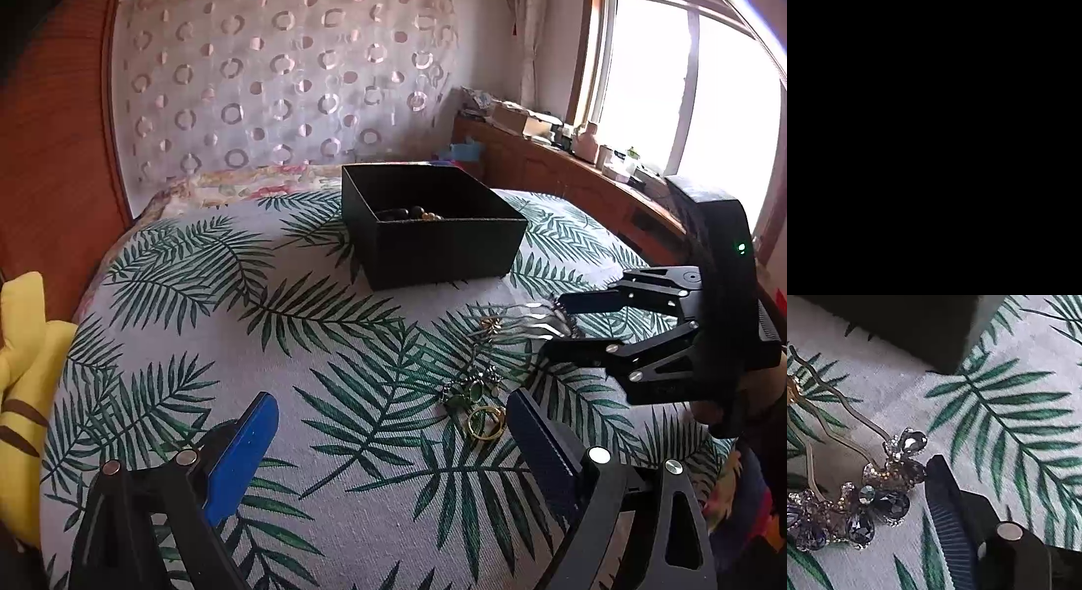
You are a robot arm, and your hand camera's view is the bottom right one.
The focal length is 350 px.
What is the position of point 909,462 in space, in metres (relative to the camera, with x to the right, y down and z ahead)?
(-0.009, 0.007, 0.124)

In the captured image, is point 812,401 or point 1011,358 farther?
point 1011,358

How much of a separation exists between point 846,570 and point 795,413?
0.227 feet

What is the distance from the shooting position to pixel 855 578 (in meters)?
0.113

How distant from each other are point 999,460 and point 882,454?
50 mm

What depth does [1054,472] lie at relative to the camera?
150 millimetres

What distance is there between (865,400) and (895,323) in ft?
0.129

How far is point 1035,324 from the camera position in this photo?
0.200 m

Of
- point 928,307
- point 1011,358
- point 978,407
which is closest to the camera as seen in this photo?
point 928,307

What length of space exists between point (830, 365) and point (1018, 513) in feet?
0.352

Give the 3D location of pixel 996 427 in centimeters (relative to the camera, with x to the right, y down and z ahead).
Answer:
(2.8, -0.6, 15.5)

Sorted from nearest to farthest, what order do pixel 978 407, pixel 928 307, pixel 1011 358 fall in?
pixel 928 307 < pixel 978 407 < pixel 1011 358

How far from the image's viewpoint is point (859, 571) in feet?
0.375

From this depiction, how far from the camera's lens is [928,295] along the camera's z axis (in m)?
0.132

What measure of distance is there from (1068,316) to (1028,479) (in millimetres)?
129

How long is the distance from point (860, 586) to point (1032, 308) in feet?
0.612

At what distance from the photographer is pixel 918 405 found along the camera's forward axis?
0.153 m

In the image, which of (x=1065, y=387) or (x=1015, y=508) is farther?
(x=1065, y=387)

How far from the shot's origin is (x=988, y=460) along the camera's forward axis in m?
0.147

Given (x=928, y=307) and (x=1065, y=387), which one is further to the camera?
(x=1065, y=387)

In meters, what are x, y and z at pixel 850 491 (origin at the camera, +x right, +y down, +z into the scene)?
(-0.028, 0.017, 0.115)

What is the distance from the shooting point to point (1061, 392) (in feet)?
0.573

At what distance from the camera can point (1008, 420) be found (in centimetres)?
15.9
